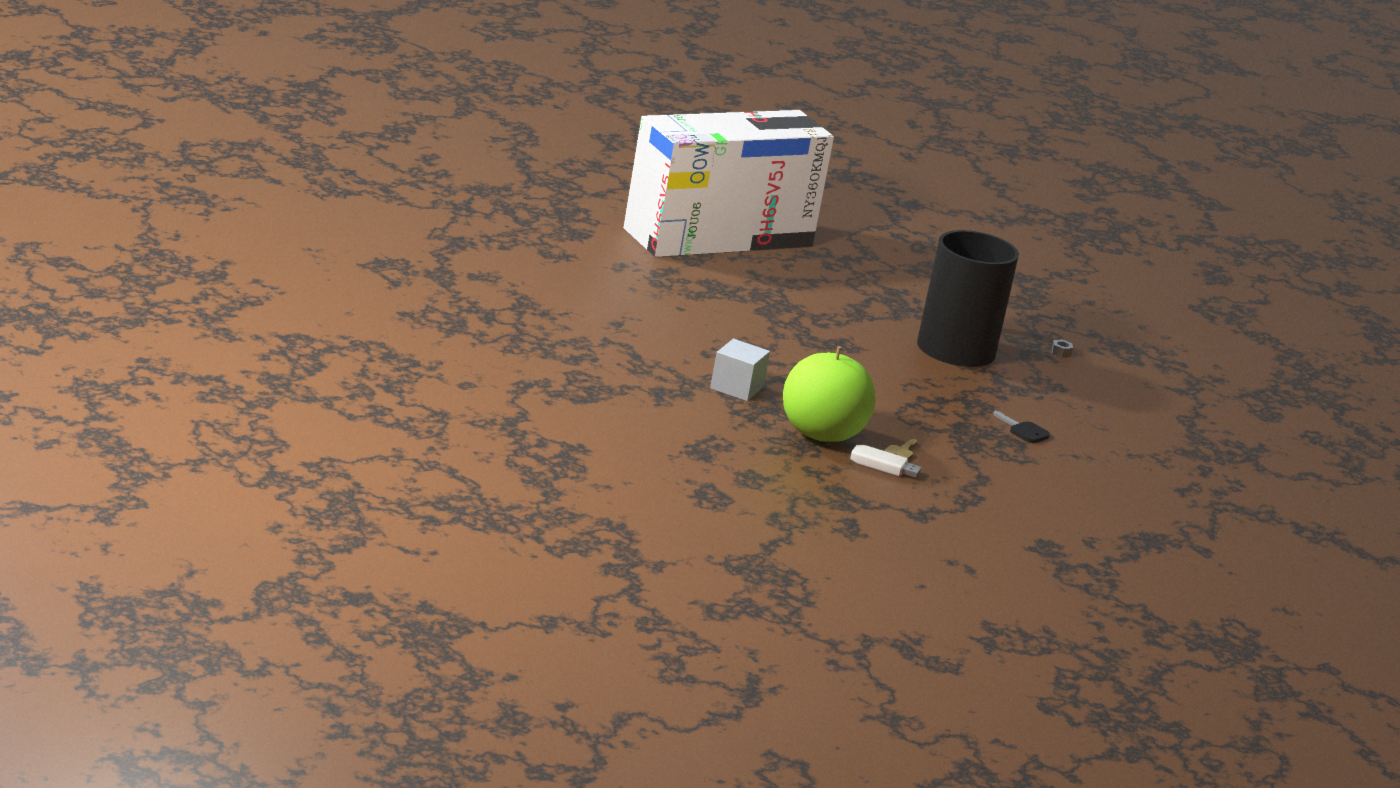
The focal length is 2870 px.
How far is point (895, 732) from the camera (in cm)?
182.7
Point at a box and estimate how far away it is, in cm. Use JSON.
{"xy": [727, 182], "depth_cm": 244.7}
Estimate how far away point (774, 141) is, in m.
2.451
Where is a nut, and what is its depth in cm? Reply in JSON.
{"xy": [1062, 348], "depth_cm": 239.4}
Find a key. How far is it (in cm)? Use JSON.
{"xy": [1024, 429], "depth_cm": 225.2}
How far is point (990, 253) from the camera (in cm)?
236.9
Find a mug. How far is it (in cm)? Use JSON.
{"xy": [967, 298], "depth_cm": 232.3}
